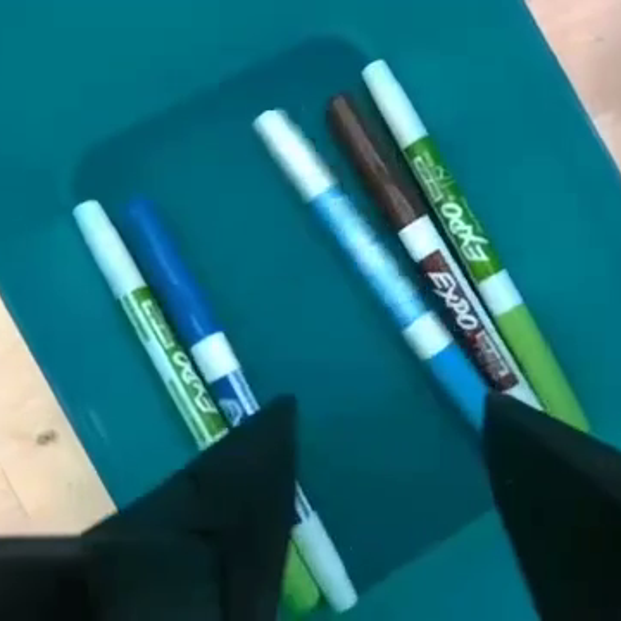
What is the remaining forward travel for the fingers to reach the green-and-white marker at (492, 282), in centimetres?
8.0
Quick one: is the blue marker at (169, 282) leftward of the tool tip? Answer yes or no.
yes
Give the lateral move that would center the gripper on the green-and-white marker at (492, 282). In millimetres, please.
right by 42
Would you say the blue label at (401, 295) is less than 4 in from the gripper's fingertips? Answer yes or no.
yes
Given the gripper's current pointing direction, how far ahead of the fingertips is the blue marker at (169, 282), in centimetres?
6.5
